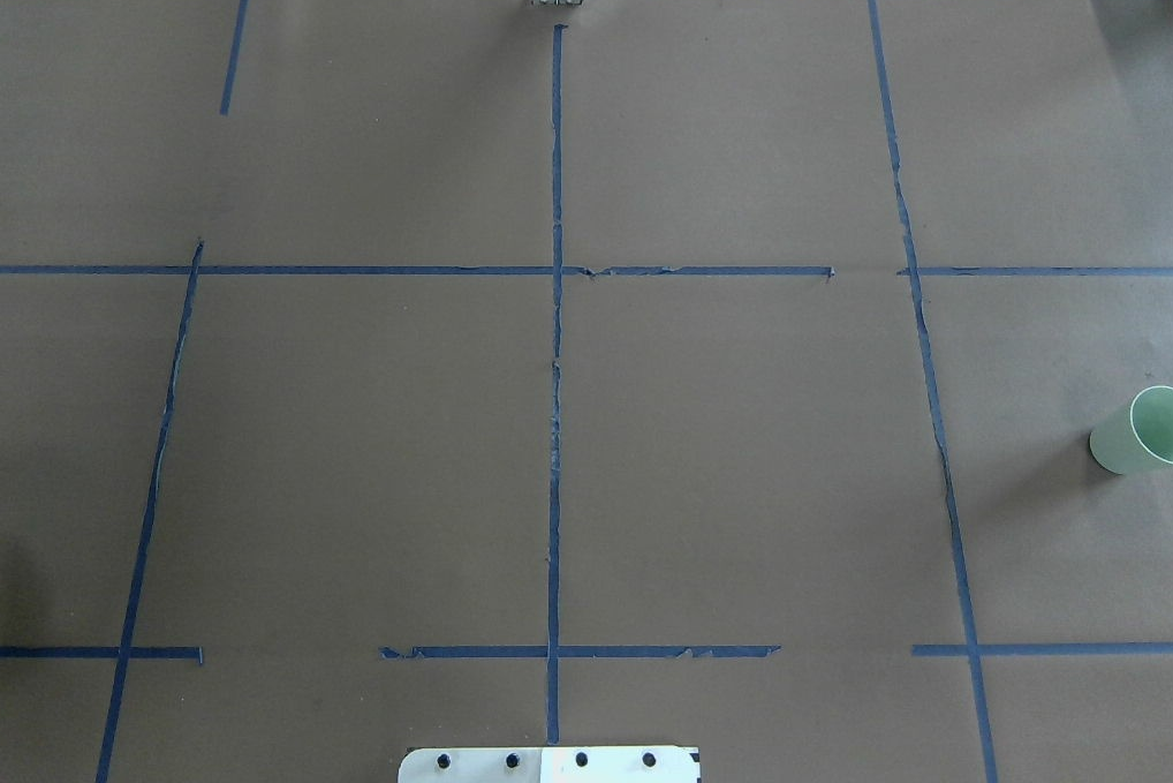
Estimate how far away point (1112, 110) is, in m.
0.98
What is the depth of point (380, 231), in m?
0.92
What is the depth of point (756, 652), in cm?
75.9
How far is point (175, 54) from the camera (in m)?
0.99
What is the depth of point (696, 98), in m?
0.98
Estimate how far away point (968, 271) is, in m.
0.90
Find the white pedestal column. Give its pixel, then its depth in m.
(487, 763), 0.708 m
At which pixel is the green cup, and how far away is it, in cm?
(1165, 424), 79.7 cm
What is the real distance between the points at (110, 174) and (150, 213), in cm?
7.5
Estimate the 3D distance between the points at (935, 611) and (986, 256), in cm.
40.0
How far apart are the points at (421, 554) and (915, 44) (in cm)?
85.7
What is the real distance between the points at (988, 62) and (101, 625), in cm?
116.8
